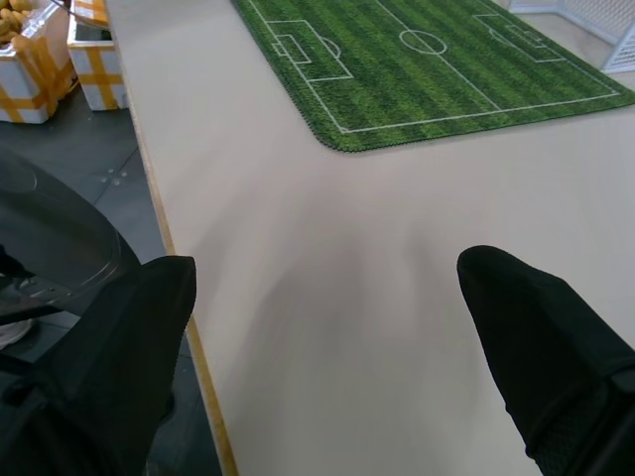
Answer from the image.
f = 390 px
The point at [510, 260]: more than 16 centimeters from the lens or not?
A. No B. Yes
A

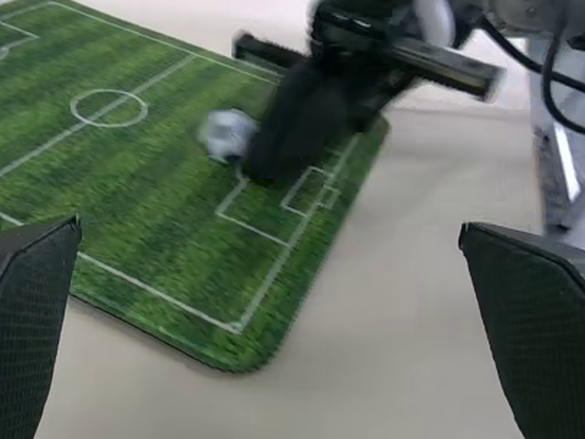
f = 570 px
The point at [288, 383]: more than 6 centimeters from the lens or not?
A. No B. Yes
B

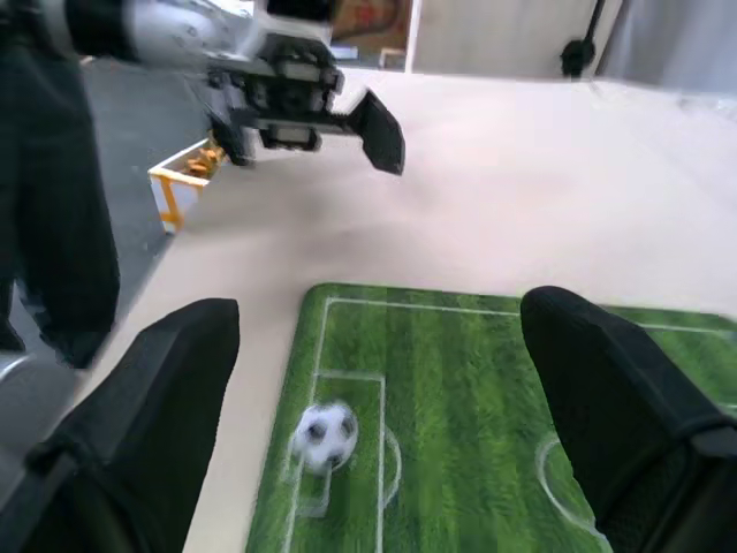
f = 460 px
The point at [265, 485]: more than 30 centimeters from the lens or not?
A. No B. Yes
A

